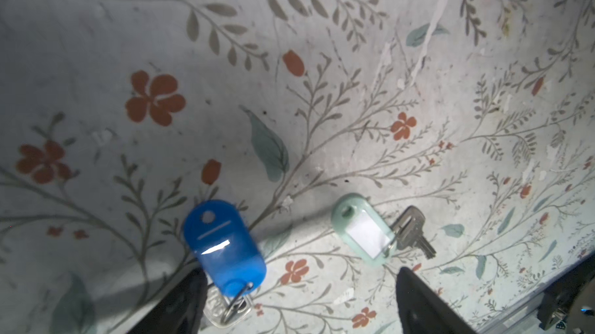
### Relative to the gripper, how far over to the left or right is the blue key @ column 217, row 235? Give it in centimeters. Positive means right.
-3.2

